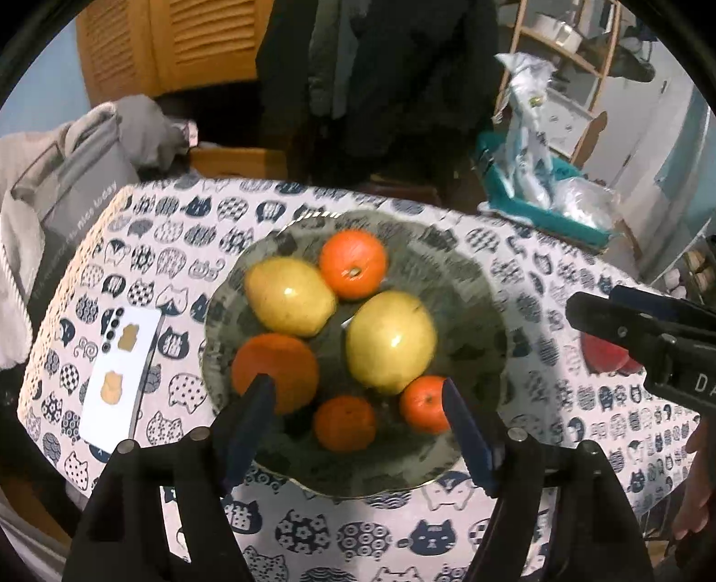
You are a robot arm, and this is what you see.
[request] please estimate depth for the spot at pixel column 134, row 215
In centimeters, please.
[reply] 29
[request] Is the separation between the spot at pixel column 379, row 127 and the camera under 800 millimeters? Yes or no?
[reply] Yes
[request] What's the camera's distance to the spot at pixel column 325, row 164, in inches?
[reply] 29
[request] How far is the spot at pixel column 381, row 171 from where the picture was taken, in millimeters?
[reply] 787
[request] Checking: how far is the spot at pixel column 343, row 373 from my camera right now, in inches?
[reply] 9
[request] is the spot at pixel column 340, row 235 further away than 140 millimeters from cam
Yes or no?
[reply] Yes
